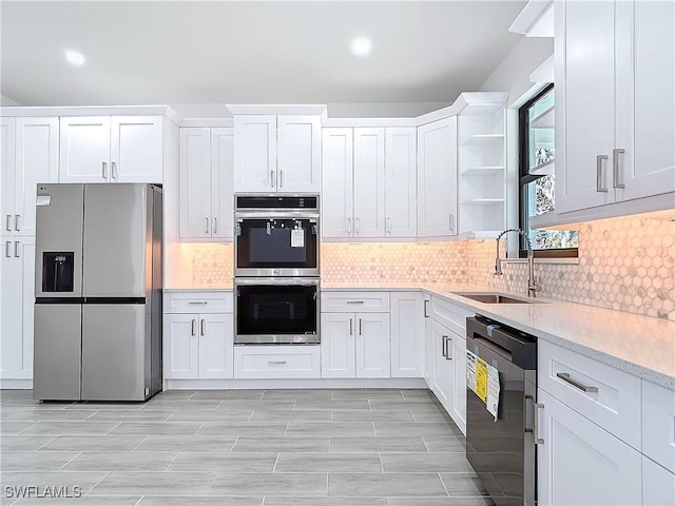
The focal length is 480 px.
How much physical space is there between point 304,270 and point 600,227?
2.44 metres

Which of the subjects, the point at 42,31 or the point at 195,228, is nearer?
the point at 42,31

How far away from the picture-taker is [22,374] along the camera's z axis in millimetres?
4246

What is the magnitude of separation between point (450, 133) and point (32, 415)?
405 centimetres

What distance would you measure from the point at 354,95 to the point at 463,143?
1.25 metres

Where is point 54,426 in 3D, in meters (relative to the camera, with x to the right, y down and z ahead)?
(-1.97, 1.21, 3.35)

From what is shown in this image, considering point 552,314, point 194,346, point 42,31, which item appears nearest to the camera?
point 552,314

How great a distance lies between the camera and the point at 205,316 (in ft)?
13.9

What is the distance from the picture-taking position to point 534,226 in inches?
94.0

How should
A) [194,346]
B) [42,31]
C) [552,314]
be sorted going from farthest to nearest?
1. [194,346]
2. [42,31]
3. [552,314]

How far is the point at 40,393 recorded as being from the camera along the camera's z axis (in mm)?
3924

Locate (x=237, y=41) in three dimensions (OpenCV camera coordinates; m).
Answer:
(-0.75, -1.59, 3.61)

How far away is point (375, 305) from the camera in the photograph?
4.26 meters

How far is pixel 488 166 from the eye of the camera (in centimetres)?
423

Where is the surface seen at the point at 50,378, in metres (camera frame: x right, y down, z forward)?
(-2.35, 1.03, 3.93)

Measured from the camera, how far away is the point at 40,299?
13.0 feet

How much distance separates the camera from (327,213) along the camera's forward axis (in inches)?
180

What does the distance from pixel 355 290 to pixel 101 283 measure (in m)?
2.12

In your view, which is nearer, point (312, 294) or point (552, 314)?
point (552, 314)

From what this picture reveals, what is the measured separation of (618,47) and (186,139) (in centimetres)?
381

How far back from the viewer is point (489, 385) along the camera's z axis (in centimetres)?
209

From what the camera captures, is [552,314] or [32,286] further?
[32,286]

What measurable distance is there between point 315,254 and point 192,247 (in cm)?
141
